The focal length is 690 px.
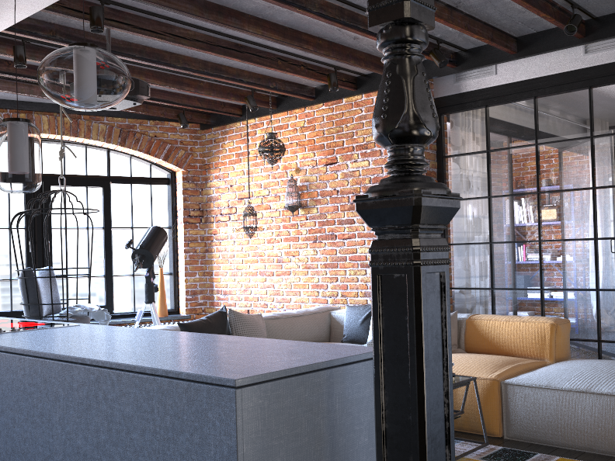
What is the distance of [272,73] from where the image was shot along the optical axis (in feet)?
19.8

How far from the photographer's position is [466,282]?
5.71 m

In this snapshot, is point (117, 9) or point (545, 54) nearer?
point (117, 9)

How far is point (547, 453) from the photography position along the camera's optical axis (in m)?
3.71

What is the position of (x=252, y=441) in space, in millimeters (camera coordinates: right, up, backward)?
(-130, -504, -1635)

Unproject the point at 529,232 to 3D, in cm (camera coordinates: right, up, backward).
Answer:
(174, -2, -533)

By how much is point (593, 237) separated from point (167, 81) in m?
3.68

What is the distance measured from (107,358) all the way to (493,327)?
3.48 meters

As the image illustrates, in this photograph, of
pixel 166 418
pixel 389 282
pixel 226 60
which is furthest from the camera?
pixel 226 60

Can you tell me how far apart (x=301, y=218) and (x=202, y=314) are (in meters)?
1.82

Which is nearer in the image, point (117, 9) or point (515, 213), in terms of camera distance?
point (117, 9)

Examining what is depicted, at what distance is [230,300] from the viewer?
745cm

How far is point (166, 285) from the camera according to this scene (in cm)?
4439

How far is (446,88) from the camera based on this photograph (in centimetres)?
582

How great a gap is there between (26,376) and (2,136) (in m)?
1.31

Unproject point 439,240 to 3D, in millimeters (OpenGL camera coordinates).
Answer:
(322, -24, -1675)

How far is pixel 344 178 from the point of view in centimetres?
637

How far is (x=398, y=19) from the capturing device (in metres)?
1.66

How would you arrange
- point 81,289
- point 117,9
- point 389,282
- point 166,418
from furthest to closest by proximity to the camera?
point 81,289 > point 117,9 > point 166,418 > point 389,282

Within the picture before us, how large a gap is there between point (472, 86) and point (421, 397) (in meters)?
4.49

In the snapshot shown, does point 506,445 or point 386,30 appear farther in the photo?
point 506,445

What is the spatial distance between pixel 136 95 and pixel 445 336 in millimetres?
3412

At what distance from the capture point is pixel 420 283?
5.27 feet
